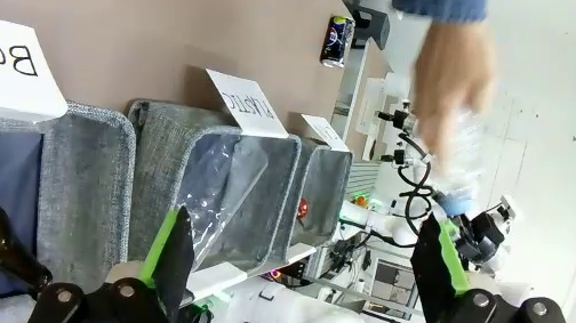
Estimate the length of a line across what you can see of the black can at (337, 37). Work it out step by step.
Real span ≈ 11.9 cm
Edges: (331, 67), (343, 17)
Apparent span = sqrt((343 - 331)^2 + (67 - 17)^2) = 51 px
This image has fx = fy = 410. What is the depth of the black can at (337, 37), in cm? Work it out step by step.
Depth = focal length * real span / apparent span = 410 * 11.9 / 51 = 95.7 cm
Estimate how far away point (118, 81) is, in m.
0.418
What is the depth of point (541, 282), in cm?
291.7
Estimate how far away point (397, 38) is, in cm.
370.3
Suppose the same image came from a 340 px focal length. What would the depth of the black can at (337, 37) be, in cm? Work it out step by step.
Depth = focal length * real span / apparent span = 340 * 11.9 / 51 = 79.3 cm
